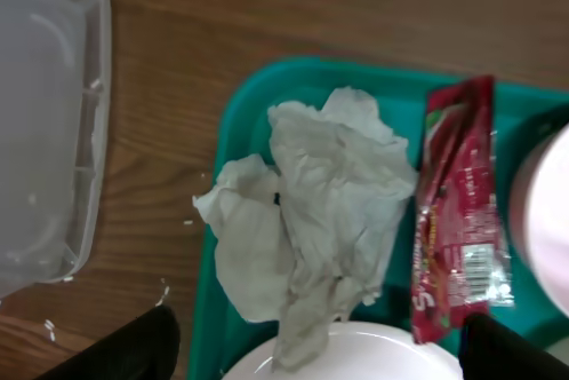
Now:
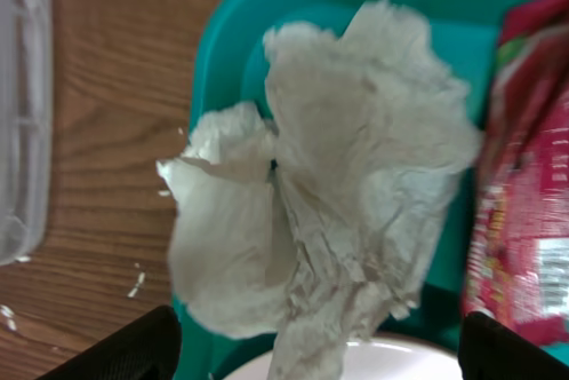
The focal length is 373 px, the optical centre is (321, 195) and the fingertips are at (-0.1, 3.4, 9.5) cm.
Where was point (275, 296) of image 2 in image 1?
[279, 286]
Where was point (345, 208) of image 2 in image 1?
[328, 223]
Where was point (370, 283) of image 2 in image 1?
[346, 278]
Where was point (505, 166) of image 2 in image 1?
[433, 194]
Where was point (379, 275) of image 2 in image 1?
[352, 273]
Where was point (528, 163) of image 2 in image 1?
[449, 192]
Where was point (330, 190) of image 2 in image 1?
[317, 211]
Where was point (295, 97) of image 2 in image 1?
[291, 150]
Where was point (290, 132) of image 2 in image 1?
[289, 173]
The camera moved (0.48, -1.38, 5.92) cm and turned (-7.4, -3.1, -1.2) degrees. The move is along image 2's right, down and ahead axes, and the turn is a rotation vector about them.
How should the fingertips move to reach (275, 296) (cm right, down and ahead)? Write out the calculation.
Match in image 1: (279, 286)
Lens distortion: small
Without the rotation = (279, 286) rotated by (7.4, 3.1, 1.2) degrees = (299, 235)
Disparity in y = 235 − 296 = -61 px
Pixels from centre = 235 − 195 = 40 px
Depth = (focal length × move down − pixels from centre × move ahead) ÷ disparity = (373 × (-1.38) − 40 × 5.92) ÷ (-61) = (-514.74 − 236.8) ÷ (-61) = -751.54 ÷ (-61) = 12.3 cm
Right of the camera = (x − centre x) × depth ÷ focal length = (275 − 321) × 12.3 ÷ 373 = -1.5 cm
Down from the camera = (y − centre y) × depth ÷ focal length = (296 − 195) × 12.3 ÷ 373 = 3.3 cm
Offset = (right, down, depth) − fingertips = (-1.5, 3.3, 12.3) − (-0.1, 3.4, 9.5) = (-1.4, -0.1, 2.8) cm
Is that point where the fingertips would close? no
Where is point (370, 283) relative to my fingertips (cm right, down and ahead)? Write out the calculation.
Match in image 1: (346, 278)
Lens distortion: small
Without the rotation = (346, 278) rotated by (7.4, 3.1, 1.2) degrees = (364, 230)
Disparity in y = 230 − 283 = -53 px
Pixels from centre = 230 − 195 = 35 px
Depth = (focal length × move down − pixels from centre × move ahead) ÷ disparity = (373 × (-1.38) − 35 × 5.92) ÷ (-53) = (-514.74 − 207.2) ÷ (-53) = -721.94 ÷ (-53) = 13.6 cm
Right of the camera = (x − centre x) × depth ÷ focal length = (370 − 321) × 13.6 ÷ 373 = 1.8 cm
Down from the camera = (y − centre y) × depth ÷ focal length = (283 − 195) × 13.6 ÷ 373 = 3.2 cm
Offset = (right, down, depth) − fingertips = (1.8, 3.2, 13.6) − (-0.1, 3.4, 9.5) = (1.9, -0.2, 4.1) cm
Is that point where the fingertips would close? no
